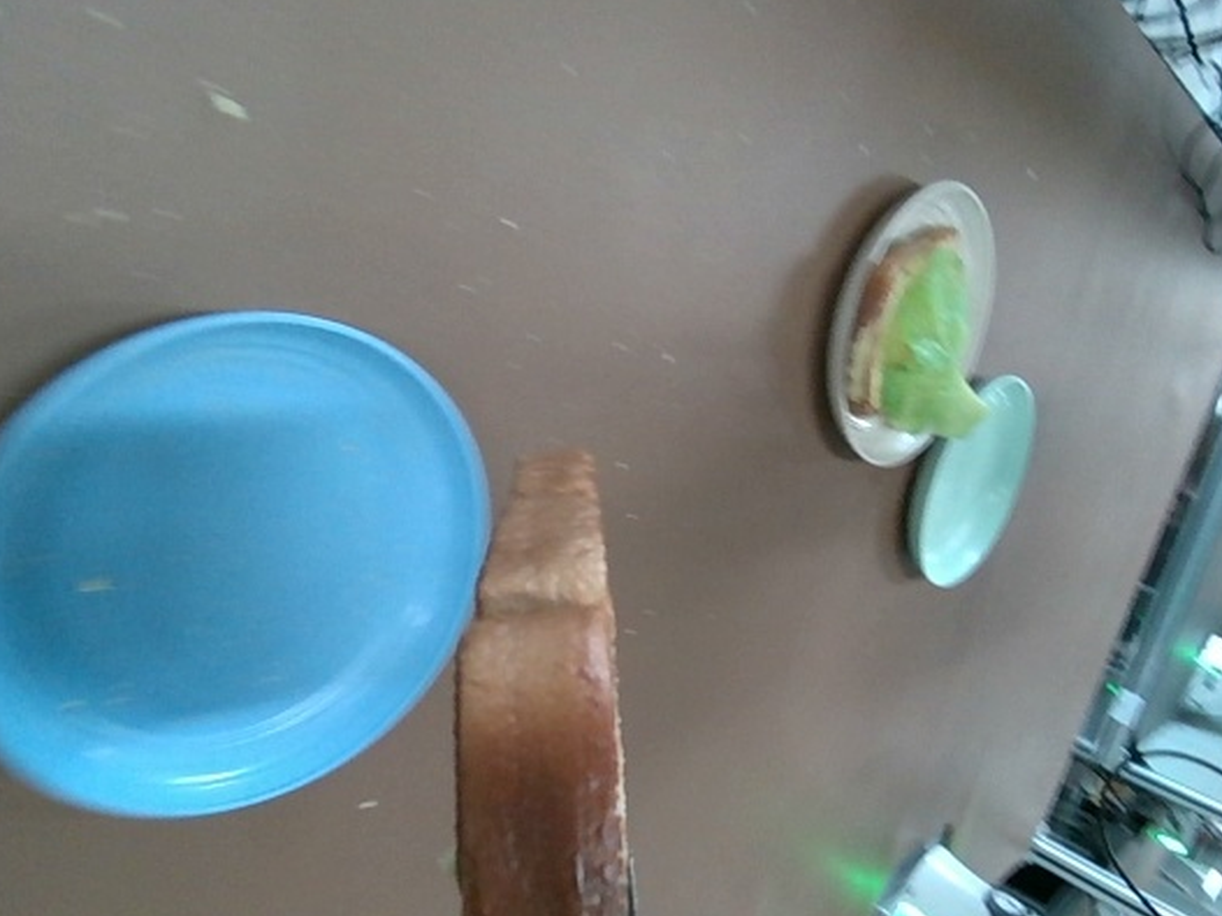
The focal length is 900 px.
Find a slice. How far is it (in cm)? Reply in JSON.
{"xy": [539, 759], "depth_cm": 10.2}
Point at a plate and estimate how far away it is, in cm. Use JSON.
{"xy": [209, 555], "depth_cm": 33.7}
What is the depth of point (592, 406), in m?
0.464
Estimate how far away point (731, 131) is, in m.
0.465
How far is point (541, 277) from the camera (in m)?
0.410
